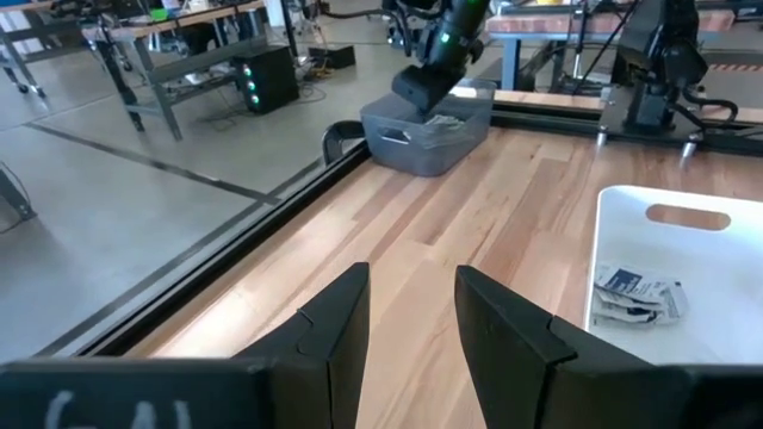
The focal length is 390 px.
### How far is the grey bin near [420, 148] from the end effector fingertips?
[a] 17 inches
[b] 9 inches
a

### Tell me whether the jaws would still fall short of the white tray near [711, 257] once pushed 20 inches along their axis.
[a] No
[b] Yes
a

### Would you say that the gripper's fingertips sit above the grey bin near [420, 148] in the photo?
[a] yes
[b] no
b

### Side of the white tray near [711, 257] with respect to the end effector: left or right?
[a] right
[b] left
a

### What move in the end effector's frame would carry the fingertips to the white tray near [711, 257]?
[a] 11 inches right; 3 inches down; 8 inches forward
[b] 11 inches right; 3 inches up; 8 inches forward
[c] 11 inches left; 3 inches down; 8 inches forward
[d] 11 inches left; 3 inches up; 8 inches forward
a

